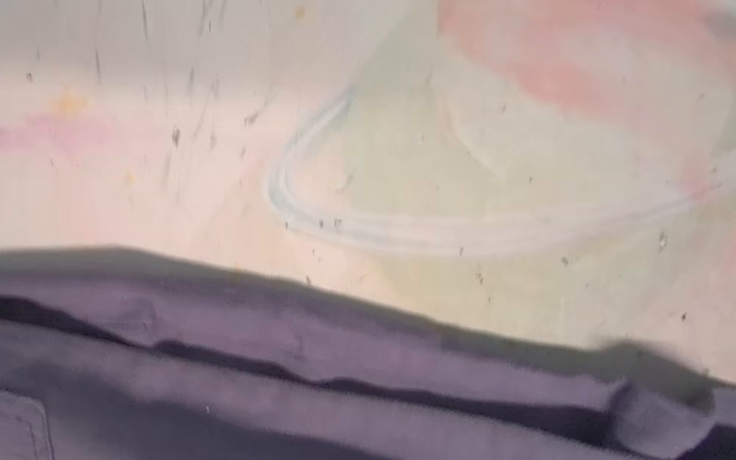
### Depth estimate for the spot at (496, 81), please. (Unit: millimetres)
approximately 295 mm

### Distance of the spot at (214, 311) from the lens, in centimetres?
approximately 25.6 cm

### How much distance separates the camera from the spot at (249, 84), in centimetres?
approximately 26.9 cm

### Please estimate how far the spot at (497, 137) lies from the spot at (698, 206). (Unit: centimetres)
approximately 10.4 cm

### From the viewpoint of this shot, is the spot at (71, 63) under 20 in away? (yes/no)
yes

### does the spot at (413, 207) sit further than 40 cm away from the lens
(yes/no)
no

